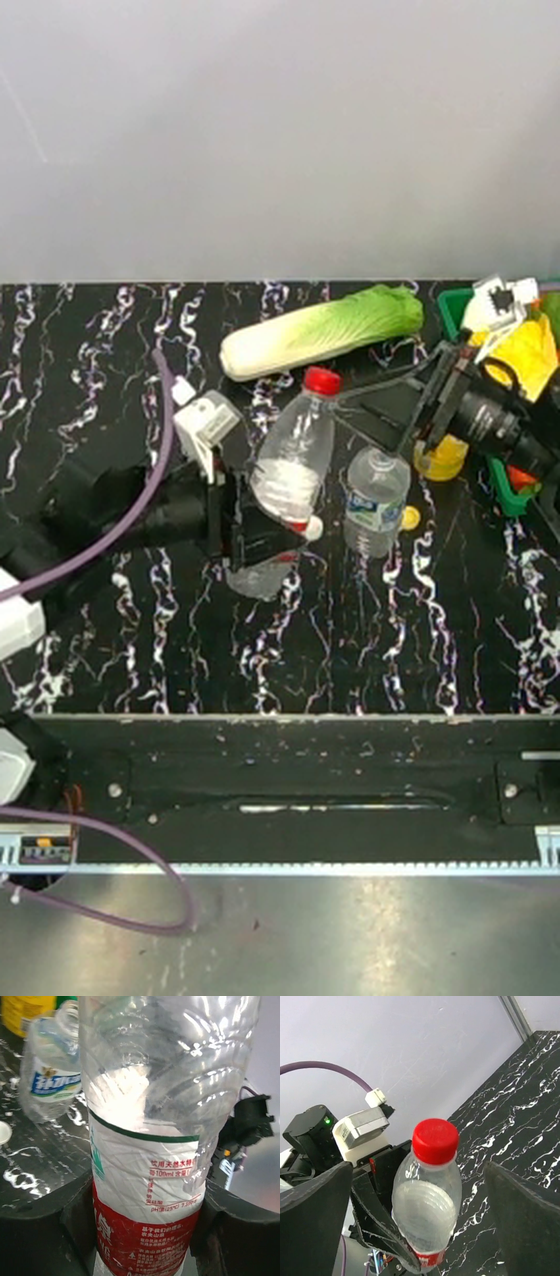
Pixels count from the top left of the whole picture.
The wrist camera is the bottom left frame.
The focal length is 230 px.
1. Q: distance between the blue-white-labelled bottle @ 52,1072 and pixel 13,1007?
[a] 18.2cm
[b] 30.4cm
[a]
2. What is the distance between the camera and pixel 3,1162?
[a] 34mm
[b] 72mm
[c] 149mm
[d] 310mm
[d]
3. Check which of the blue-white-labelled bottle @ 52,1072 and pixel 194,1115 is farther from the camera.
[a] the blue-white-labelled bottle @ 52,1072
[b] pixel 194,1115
[a]
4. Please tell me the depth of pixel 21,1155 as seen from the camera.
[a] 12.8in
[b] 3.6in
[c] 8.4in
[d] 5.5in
[a]
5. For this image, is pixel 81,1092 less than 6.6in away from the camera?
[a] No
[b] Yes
[a]
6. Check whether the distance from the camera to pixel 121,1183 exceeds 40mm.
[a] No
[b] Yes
[b]
